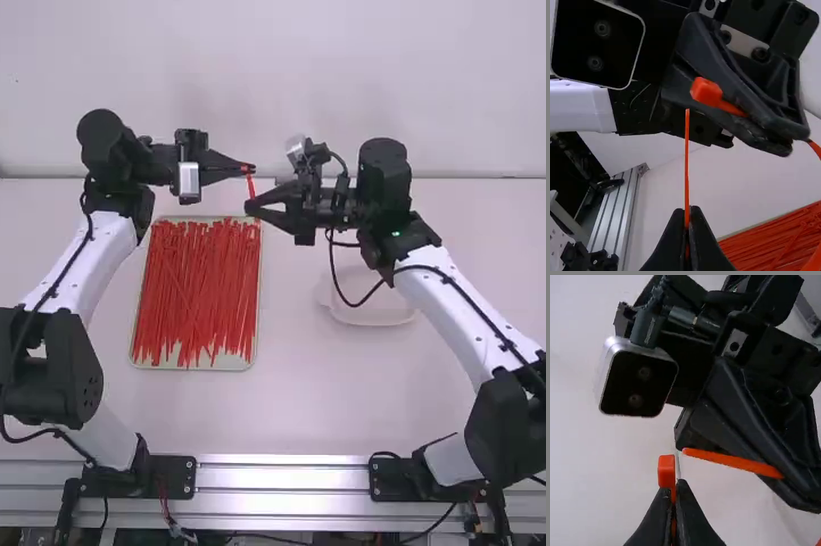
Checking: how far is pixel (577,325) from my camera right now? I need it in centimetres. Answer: Roughly 82.2 centimeters
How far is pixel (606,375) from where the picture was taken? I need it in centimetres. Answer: Roughly 11.6 centimeters
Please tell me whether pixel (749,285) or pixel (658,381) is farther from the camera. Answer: Pixel (749,285)
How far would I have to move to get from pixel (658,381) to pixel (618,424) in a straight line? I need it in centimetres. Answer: Roughly 75.1 centimeters
